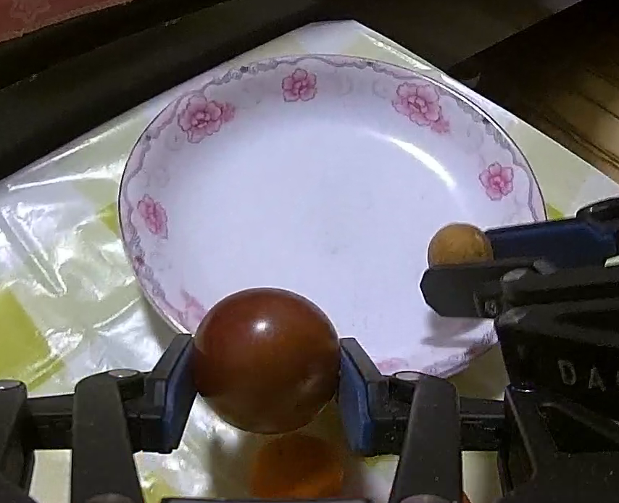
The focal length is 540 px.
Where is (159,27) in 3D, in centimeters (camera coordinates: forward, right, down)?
(27.1, -8.2, -12.3)

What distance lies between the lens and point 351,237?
246mm

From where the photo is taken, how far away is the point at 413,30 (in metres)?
0.445

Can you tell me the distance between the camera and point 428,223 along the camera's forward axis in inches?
9.95

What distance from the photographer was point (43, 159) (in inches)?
10.14

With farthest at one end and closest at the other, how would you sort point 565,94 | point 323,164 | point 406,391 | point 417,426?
point 565,94 > point 323,164 > point 406,391 > point 417,426

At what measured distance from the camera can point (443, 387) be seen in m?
0.102

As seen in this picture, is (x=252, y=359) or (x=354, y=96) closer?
(x=252, y=359)

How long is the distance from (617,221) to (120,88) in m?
0.254

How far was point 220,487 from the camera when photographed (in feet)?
0.596

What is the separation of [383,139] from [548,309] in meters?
0.181

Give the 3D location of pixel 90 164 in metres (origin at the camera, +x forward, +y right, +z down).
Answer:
(0.261, -0.113, -0.044)

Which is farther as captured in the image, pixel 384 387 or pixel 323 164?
pixel 323 164

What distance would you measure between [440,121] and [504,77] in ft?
2.236

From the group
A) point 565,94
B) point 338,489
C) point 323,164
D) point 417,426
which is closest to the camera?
point 417,426

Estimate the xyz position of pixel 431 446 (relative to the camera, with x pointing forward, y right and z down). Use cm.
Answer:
(8.0, 2.0, 3.1)

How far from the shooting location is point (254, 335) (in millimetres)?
130

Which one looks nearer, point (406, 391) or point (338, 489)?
point (406, 391)

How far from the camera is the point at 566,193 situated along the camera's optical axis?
27.6 cm

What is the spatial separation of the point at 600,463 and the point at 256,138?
0.235 meters

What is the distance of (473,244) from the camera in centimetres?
18.4

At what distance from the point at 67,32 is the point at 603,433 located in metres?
0.284

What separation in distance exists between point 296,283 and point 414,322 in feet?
0.173
